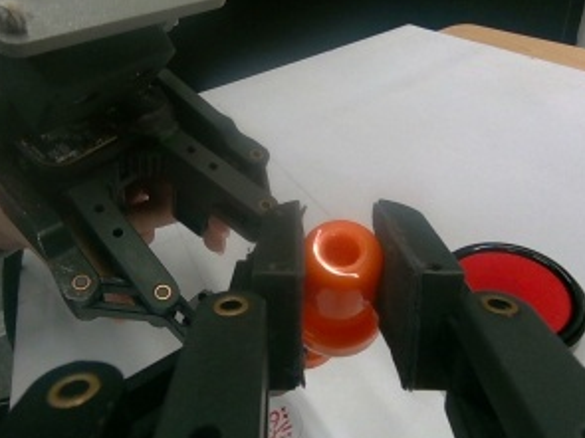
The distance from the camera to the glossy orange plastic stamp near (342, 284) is 9 cm.
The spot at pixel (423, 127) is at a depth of 36 cm.
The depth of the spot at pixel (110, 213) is 13 cm.
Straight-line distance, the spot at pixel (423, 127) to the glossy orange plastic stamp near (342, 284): 30 cm.
